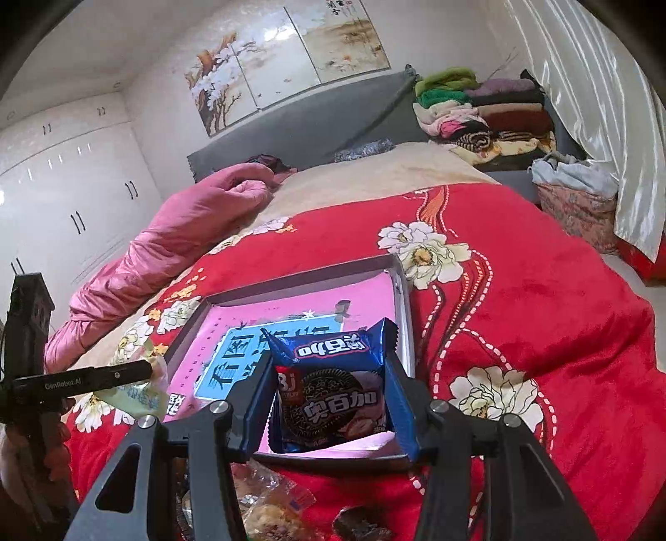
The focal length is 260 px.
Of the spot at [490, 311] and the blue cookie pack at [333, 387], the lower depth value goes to the blue cookie pack at [333, 387].
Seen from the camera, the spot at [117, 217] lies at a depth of 184.3 cm.
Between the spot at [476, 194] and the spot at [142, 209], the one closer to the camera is the spot at [476, 194].
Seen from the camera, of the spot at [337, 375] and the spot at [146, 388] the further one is the spot at [146, 388].
